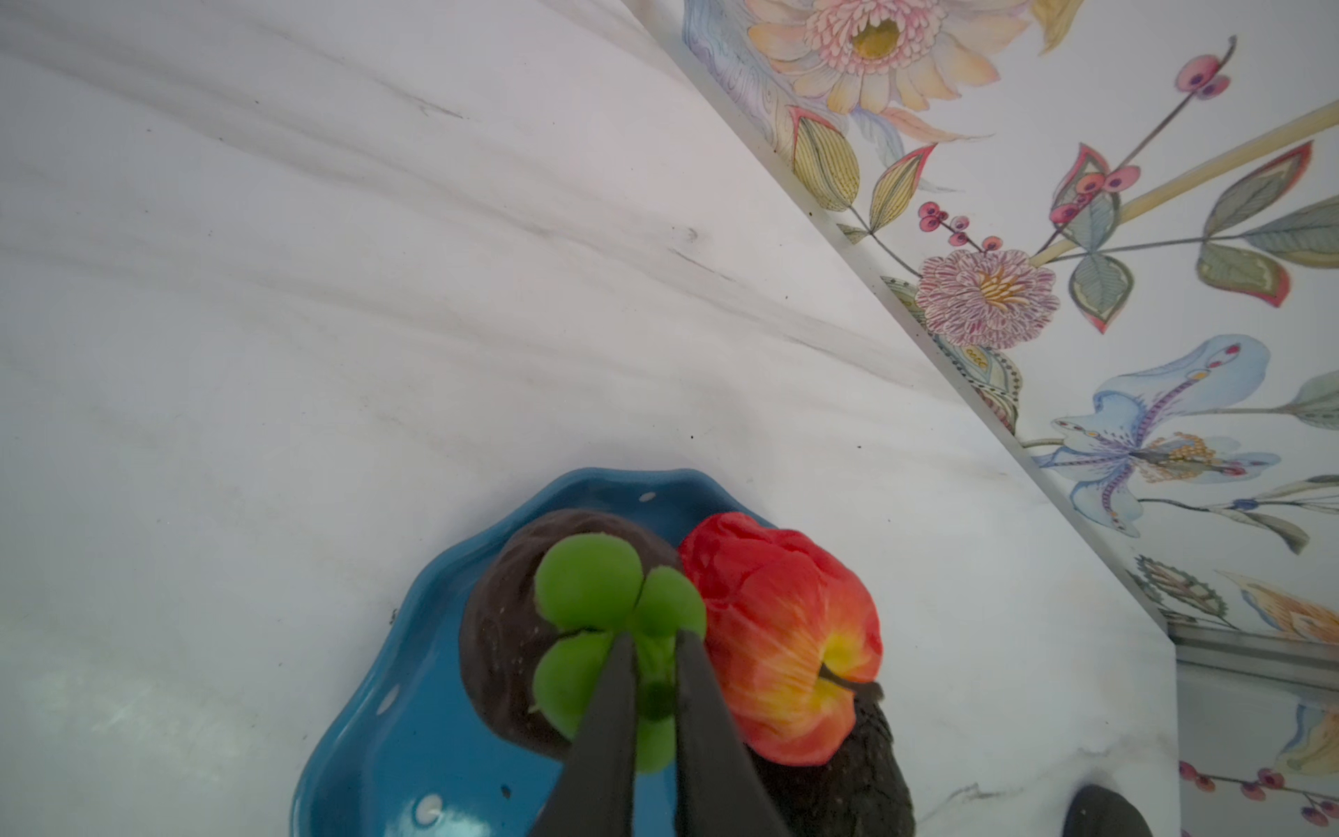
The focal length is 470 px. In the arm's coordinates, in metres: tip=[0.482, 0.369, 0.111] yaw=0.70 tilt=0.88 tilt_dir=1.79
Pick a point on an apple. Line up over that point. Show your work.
Apple: at (784, 639)
Going straight down, the gripper lands at: (656, 668)
Gap right in the picture ~ 0.051 m
Gap up in the picture ~ -0.001 m
Picture right, in the arm's axes = (cos(yaw), sin(yaw)) = (cos(0.70), sin(0.70)) = (0.765, 0.644)
Picture up, in the arm's axes = (-sin(yaw), cos(yaw)) = (-0.644, 0.765)
Move = gap right * picture right + gap up * picture up = 0.051 * (0.765, 0.644) + (-0.001) * (-0.644, 0.765) = (0.040, 0.032) m
Target = tip + move = (0.482, 0.369) + (0.040, 0.032) = (0.522, 0.401) m
Distance to move = sqrt(0.040**2 + 0.032**2) = 0.051 m
Already lined up (within 0.02 m)? 0.051 >= 0.02, so no
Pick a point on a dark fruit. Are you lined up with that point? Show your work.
Dark fruit: at (501, 639)
Going straight down, the gripper lands at: (656, 668)
Gap right in the picture ~ -0.027 m
Gap up in the picture ~ 0.003 m
Picture right, in the arm's axes = (cos(yaw), sin(yaw)) = (cos(0.70), sin(0.70)) = (0.765, 0.644)
Picture up, in the arm's axes = (-sin(yaw), cos(yaw)) = (-0.644, 0.765)
Move = gap right * picture right + gap up * picture up = -0.027 * (0.765, 0.644) + 0.003 * (-0.644, 0.765) = (-0.023, -0.015) m
Target = tip + move = (0.482, 0.369) + (-0.023, -0.015) = (0.459, 0.354) m
Distance to move = sqrt((-0.023)**2 + (-0.015)**2) = 0.027 m
Lined up (within 0.02 m)? 0.027 >= 0.02, so no
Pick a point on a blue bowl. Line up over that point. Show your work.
Blue bowl: at (376, 754)
Going straight down, the gripper lands at: (656, 668)
Gap right in the picture ~ -0.046 m
Gap up in the picture ~ -0.029 m
Picture right, in the arm's axes = (cos(yaw), sin(yaw)) = (cos(0.70), sin(0.70)) = (0.765, 0.644)
Picture up, in the arm's axes = (-sin(yaw), cos(yaw)) = (-0.644, 0.765)
Move = gap right * picture right + gap up * picture up = -0.046 * (0.765, 0.644) + (-0.029) * (-0.644, 0.765) = (-0.017, -0.052) m
Target = tip + move = (0.482, 0.369) + (-0.017, -0.052) = (0.465, 0.317) m
Distance to move = sqrt((-0.017)**2 + (-0.052)**2) = 0.055 m
Already lined up (within 0.02 m)? 0.055 >= 0.02, so no
